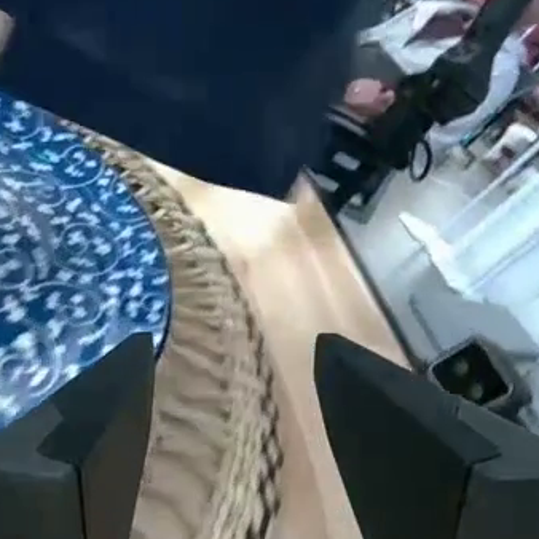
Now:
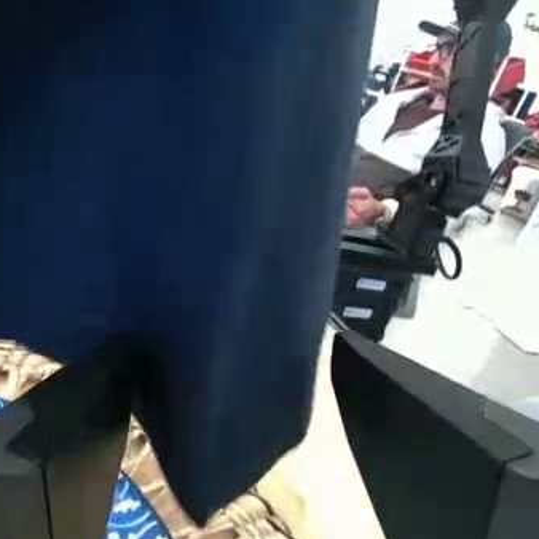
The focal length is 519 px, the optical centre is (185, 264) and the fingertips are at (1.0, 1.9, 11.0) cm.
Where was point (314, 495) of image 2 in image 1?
[257, 266]
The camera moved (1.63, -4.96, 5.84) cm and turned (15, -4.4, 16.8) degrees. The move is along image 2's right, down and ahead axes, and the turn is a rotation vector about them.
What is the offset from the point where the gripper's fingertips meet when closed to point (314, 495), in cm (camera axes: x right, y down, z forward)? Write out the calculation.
Same point in image 1: (257, 266)
Lens distortion: small
Corrected for the turn = (257, 266) rotated by (-15, 4.4, -16.8) degrees = (318, 376)
Parallax in y = 376 − 495 = -119 px
Pixels from centre = 376 − 264 = 112 px
Depth = (focal length × move down − pixels from centre × move ahead) / parallax = (519 × (-4.96) − 112 × 5.84) / (-119) = (-2574.24 − 654.08) / (-119) = -3228.32 / (-119) = 27.1 cm
Right of the camera ≈ 6.8 cm
Down from the camera ≈ 12.2 cm
Offset = (right, down, depth) − fingertips = (6.8, 12.2, 27.1) − (1.0, 1.9, 11.0) = (5.8, 10.3, 16.1) cm
Between the fingers? no
